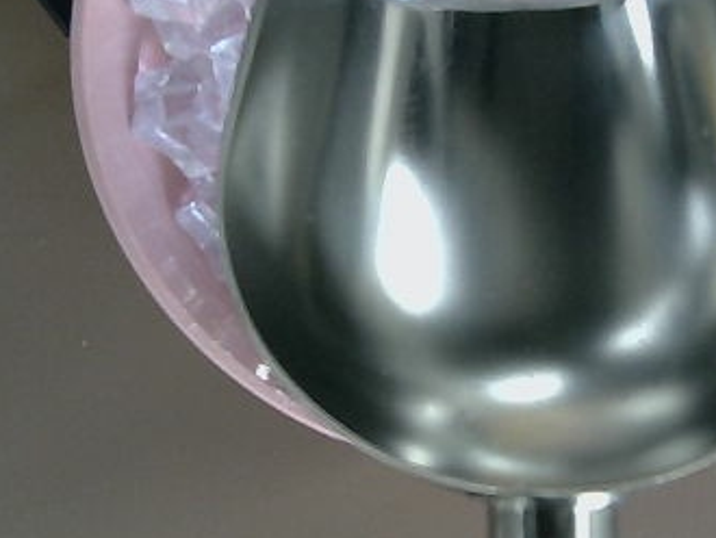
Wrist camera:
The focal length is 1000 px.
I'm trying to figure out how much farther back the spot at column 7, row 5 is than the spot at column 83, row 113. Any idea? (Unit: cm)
10.3 cm
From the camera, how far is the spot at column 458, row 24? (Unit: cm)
15.8 cm
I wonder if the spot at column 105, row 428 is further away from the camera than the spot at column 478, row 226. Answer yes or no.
Yes
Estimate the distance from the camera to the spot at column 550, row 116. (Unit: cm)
15.0 cm
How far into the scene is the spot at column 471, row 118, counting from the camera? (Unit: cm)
15.3 cm
